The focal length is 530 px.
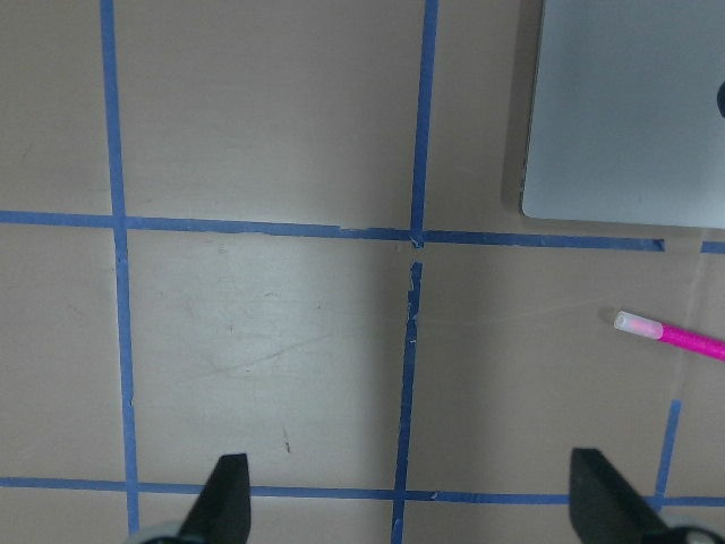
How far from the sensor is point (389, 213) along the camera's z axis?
428 mm

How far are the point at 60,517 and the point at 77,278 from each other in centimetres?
23.0

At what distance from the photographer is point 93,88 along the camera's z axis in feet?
1.323

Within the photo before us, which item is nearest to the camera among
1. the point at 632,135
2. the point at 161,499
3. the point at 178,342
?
the point at 632,135

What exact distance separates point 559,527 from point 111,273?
0.463m

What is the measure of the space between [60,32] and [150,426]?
0.327 meters

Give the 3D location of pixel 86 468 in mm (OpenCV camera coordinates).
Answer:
(-251, 175, 472)

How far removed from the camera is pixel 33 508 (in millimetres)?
480

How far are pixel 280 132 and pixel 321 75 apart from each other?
0.053 m

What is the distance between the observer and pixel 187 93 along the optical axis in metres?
0.405

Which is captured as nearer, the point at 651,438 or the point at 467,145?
the point at 467,145

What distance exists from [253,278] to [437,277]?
154 mm

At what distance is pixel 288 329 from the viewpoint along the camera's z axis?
44.8cm

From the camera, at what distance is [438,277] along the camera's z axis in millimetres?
440

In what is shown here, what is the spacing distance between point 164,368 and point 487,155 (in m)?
0.325

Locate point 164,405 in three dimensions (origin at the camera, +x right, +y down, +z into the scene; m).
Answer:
(-0.176, 0.115, 0.461)

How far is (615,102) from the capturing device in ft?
1.323

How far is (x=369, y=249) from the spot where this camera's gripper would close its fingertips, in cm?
28.5

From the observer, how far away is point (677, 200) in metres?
0.419

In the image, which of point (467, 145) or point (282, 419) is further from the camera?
point (282, 419)

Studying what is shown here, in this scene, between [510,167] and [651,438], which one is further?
[651,438]

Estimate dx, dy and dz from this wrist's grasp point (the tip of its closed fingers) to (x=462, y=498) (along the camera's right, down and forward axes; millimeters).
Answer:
(77, 149, 325)

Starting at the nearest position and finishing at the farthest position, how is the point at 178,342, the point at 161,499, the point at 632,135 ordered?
the point at 632,135 < the point at 178,342 < the point at 161,499

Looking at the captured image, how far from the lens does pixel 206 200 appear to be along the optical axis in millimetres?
423

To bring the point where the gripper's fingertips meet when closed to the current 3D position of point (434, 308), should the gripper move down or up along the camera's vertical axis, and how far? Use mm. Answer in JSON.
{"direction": "up", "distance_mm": 28}

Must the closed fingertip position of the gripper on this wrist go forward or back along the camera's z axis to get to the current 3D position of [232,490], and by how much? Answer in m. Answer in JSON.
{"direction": "back", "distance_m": 0.033}

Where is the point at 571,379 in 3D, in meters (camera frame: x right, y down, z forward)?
(0.181, 0.092, 0.461)
